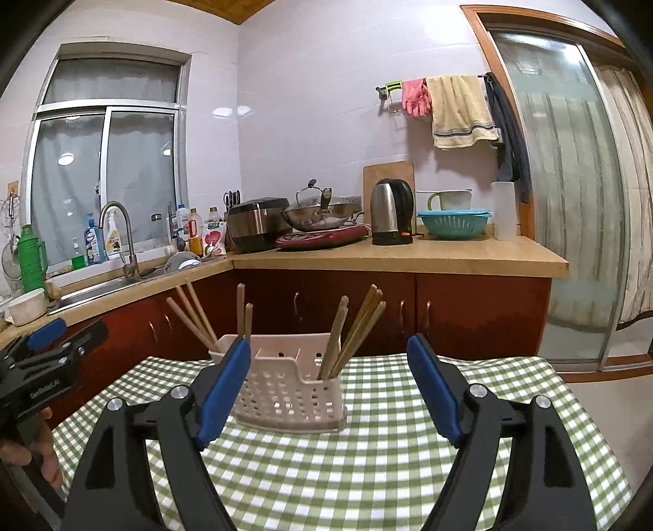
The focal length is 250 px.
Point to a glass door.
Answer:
[571, 204]

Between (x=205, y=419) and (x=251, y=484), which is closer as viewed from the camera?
(x=205, y=419)

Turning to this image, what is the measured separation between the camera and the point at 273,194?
151.7 cm

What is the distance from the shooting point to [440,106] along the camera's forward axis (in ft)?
2.665

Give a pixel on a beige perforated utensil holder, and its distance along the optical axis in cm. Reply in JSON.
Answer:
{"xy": [289, 392], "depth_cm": 30.9}

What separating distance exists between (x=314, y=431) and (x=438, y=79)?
1.293 m

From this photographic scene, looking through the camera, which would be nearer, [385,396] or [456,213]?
[385,396]

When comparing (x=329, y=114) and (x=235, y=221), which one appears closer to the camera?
(x=235, y=221)

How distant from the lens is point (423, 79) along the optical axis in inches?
31.55

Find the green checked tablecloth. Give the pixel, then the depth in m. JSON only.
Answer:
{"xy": [388, 457], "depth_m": 0.264}

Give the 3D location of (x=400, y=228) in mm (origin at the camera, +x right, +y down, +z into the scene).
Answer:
(241, -158, 802)

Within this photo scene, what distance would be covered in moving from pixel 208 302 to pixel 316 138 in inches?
40.58

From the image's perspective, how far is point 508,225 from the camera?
70.3 centimetres

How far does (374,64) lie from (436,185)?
2.471 feet

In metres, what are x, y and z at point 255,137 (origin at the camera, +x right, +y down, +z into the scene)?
(-0.504, -0.954, 1.490)

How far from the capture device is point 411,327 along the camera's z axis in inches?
25.76

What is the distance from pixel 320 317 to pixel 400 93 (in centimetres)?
107.7

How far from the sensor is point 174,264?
94.2 cm

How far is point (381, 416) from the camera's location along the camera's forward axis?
0.346 meters

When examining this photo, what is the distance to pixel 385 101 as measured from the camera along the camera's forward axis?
100.6 centimetres
